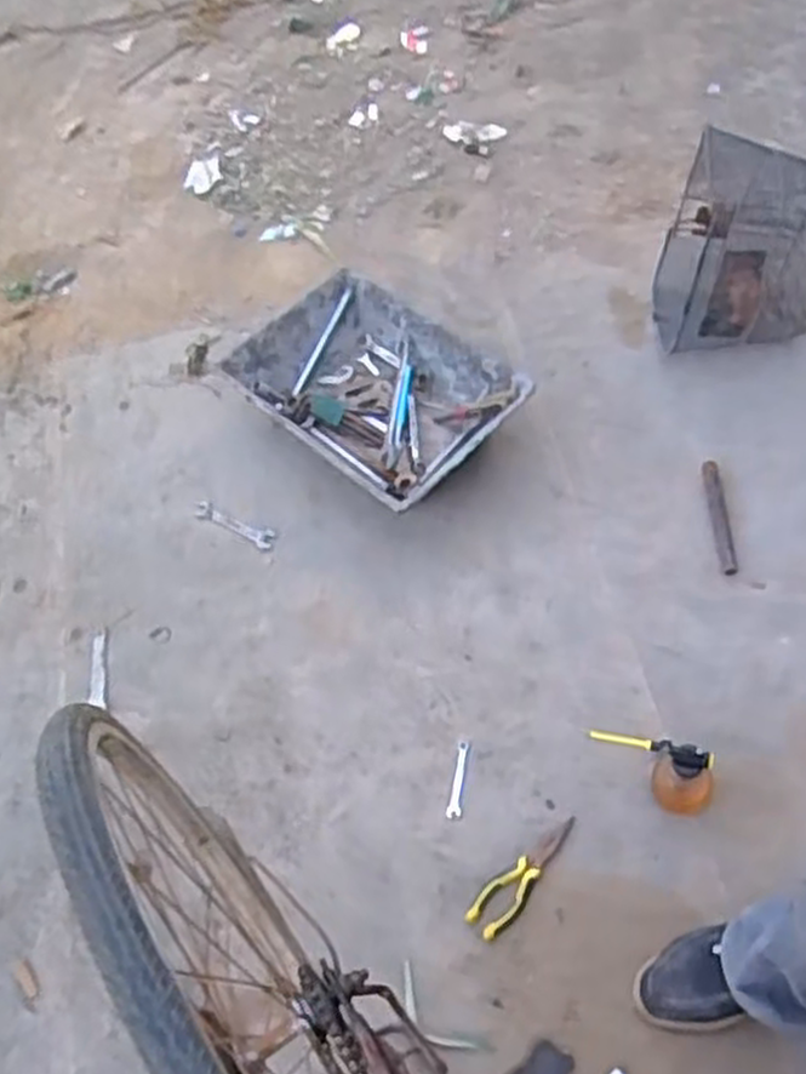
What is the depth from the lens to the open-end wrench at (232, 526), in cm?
155.5
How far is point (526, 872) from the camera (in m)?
1.22
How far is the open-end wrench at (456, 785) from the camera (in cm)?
130.8
